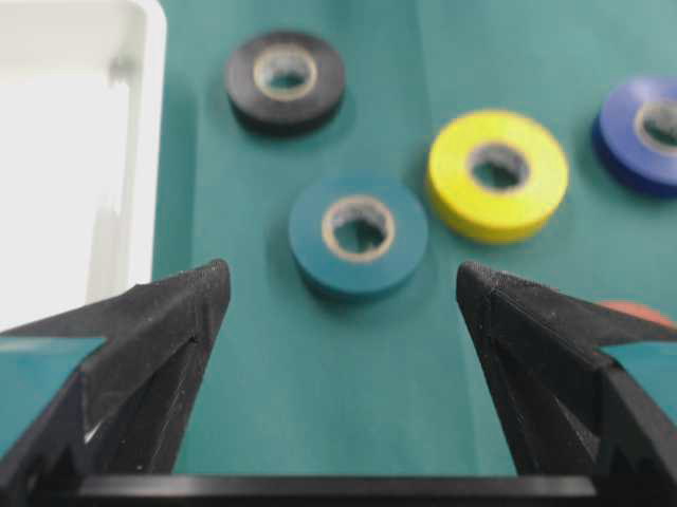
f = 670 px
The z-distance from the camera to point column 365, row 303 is 0.344 m.
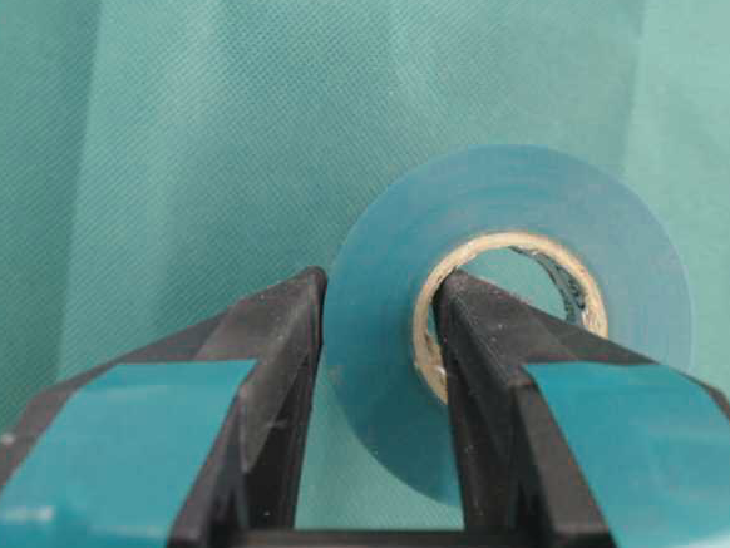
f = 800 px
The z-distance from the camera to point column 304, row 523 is 0.203 m.
